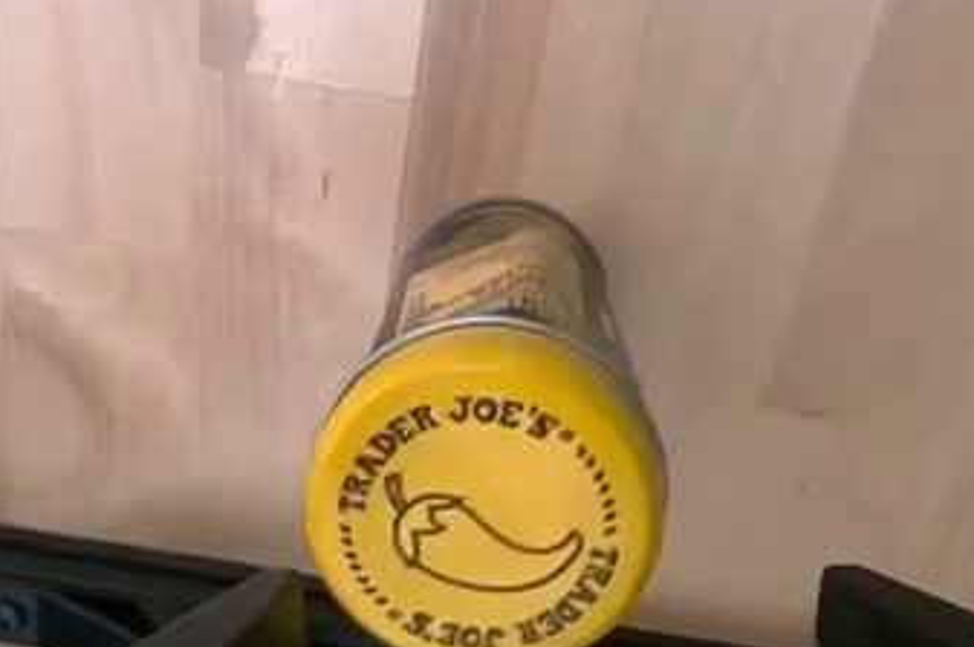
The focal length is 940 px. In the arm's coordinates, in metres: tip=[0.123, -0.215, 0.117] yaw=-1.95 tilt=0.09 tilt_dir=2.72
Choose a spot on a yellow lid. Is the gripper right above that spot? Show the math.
Yellow lid: at (489, 480)
Where the gripper would land: (538, 542)
Error right in the picture ≈ -0.006 m
Error up in the picture ≈ 0.008 m
Picture right, in the arm's axes = (cos(yaw), sin(yaw)) = (cos(-1.95), sin(-1.95)) = (-0.370, -0.929)
Picture up, in the arm's axes = (-sin(yaw), cos(yaw)) = (0.929, -0.370)
Move = error right * picture right + error up * picture up = -0.006 * (-0.370, -0.929) + 0.008 * (0.929, -0.370) = (0.010, 0.003) m
New position = tip + move = (0.123, -0.215) + (0.010, 0.003) = (0.133, -0.212) m
Distance to move = sqrt(0.010^2 + 0.003^2) = 0.010 m
Lined up (within 0.02 m)? 0.010 < 0.02, so yes
